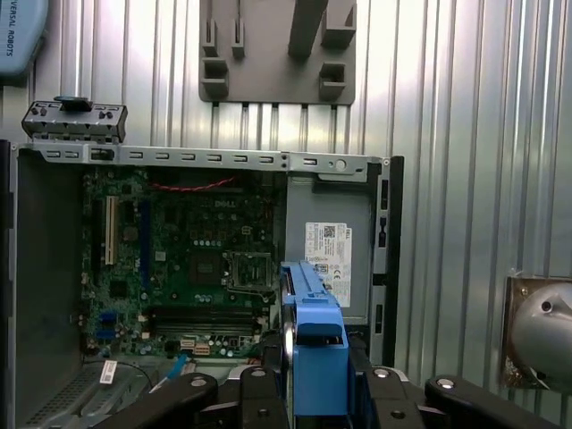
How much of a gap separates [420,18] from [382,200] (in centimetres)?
32.7

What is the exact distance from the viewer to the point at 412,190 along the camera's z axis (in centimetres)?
49.1

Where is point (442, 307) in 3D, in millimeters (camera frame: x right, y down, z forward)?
(222, 125, 498)

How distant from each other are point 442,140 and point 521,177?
127 millimetres

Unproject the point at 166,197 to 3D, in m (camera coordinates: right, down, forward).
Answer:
(-0.153, -0.027, 0.454)

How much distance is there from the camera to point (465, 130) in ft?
1.61

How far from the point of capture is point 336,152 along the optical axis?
48.2 centimetres

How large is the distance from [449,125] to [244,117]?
284mm

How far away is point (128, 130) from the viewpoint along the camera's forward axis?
46.6 centimetres

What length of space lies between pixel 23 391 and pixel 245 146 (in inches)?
13.93

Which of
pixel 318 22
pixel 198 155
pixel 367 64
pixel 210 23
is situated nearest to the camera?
pixel 198 155

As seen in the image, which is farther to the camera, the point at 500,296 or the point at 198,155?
the point at 500,296

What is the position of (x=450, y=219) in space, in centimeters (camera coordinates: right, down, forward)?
(23.1, 0.1, 49.5)

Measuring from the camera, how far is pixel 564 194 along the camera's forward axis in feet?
1.65

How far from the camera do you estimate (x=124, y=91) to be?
1.525ft

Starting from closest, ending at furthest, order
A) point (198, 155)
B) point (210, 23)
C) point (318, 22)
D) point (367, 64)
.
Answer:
1. point (198, 155)
2. point (318, 22)
3. point (210, 23)
4. point (367, 64)

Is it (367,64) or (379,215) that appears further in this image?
(367,64)

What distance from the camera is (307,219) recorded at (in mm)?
322

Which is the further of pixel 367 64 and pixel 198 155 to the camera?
pixel 367 64

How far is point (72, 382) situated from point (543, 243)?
2.142 ft

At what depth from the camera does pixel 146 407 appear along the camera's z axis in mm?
91

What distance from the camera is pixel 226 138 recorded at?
1.553ft

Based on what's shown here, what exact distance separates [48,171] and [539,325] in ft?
2.04
